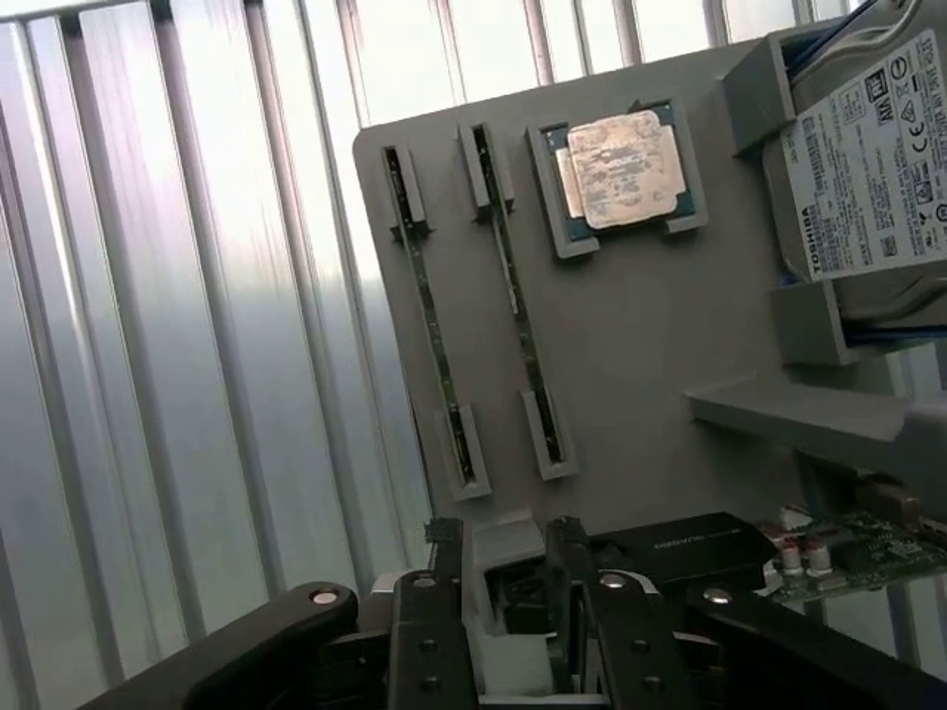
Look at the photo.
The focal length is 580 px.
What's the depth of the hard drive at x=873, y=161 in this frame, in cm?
Estimated at 18.3 cm.
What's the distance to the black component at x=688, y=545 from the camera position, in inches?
Depth: 7.9 in.
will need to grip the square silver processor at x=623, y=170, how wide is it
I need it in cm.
Approximately 4.9 cm.
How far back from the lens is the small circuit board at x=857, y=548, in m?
Depth: 0.192 m.
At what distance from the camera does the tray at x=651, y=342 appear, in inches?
9.8 in or so.
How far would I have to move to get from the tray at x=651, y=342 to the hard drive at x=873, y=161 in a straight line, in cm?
Somewhere around 10.0 cm.
